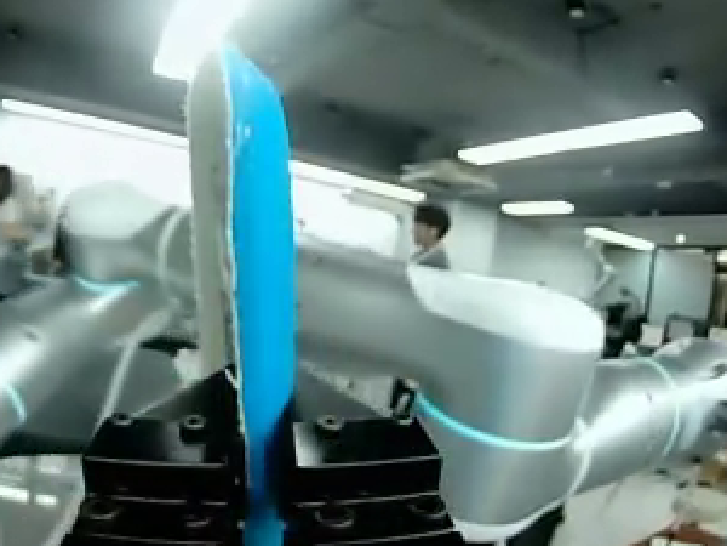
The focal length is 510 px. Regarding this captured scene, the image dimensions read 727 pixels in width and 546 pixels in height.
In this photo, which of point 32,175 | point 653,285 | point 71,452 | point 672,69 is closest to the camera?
point 71,452

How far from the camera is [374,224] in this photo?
18.224ft

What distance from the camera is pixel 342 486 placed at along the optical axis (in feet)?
0.279

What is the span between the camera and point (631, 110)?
3.500 metres

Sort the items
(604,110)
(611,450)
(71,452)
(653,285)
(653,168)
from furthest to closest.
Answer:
(653,285) > (653,168) > (604,110) > (71,452) > (611,450)

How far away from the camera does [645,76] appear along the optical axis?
3.388 m

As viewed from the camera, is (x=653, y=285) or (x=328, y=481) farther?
(x=653, y=285)

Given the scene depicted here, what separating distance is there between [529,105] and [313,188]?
2355 mm

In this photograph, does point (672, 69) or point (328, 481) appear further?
point (672, 69)

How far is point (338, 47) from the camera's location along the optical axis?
10.405 ft

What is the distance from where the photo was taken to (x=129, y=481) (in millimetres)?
76

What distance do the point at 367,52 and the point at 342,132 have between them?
156.2 centimetres

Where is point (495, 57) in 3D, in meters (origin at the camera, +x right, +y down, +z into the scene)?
(1.011, -1.496, 3.397)

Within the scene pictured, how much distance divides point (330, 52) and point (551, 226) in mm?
4005

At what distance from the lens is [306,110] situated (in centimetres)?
506.6

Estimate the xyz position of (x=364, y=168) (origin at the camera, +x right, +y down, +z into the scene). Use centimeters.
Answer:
(2.4, -109.1, 534.8)

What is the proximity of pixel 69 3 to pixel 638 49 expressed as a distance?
4429mm

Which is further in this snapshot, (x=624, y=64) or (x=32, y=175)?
(x=32, y=175)

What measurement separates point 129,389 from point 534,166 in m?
4.978

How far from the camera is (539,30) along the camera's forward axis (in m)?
2.999

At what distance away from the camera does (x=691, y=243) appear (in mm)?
5575

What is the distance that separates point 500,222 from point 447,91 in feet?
7.287

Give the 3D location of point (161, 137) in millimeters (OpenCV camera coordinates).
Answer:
(-2084, -1390, 4882)
